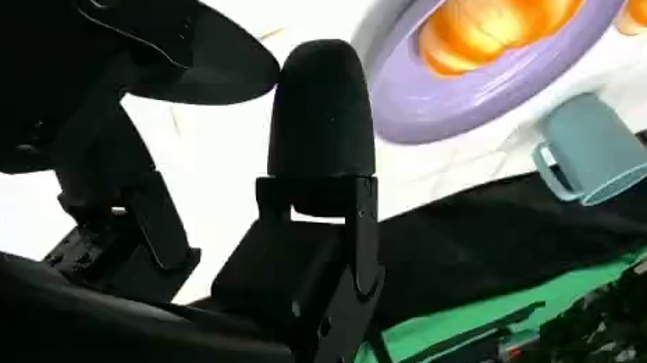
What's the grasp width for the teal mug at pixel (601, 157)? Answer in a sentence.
The width across the teal mug at pixel (601, 157) works out to 92mm.
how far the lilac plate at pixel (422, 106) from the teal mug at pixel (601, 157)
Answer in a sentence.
The distance of the lilac plate at pixel (422, 106) from the teal mug at pixel (601, 157) is about 223mm.
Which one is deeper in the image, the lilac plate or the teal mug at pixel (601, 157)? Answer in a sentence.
Of the teal mug at pixel (601, 157) and the lilac plate, the more distant from the viewpoint is the teal mug.
